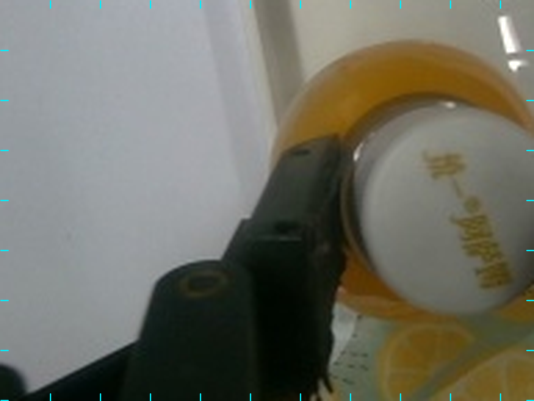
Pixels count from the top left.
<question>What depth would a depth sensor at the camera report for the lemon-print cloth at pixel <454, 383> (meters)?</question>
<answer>It's roughly 0.17 metres from the lens.</answer>
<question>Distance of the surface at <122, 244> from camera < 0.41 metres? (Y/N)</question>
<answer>Y.</answer>
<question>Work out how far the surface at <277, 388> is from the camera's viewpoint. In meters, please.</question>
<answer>The surface at <277, 388> sits about 0.08 metres away.</answer>
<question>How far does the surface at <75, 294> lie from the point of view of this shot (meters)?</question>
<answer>Approximately 0.26 metres.</answer>
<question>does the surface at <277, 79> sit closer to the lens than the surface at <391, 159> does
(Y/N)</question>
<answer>N.</answer>
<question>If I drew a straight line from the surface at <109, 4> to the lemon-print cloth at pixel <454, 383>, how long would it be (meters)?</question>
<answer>Just about 0.19 metres.</answer>
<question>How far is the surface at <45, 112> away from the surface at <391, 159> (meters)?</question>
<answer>Somewhere around 0.20 metres.</answer>
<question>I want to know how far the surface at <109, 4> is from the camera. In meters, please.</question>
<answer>0.25 metres or so.</answer>
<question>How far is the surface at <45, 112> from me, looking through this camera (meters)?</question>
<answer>Roughly 0.25 metres from the viewpoint.</answer>
